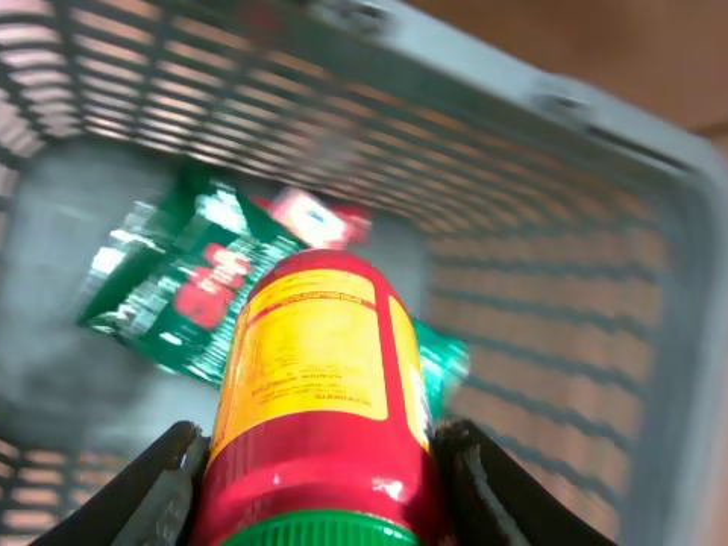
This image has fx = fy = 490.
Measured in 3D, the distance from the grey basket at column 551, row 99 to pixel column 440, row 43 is 5.3 centimetres.
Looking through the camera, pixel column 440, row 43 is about 19.3 centimetres away.
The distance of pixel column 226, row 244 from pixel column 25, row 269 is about 14.0 centimetres.
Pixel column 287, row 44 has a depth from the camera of 19.4 centimetres.
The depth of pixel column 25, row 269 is 32.2 centimetres.
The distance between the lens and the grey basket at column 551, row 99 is 20.8 centimetres.
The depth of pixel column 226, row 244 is 34.4 centimetres.
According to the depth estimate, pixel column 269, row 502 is 6.8 centimetres from the camera.
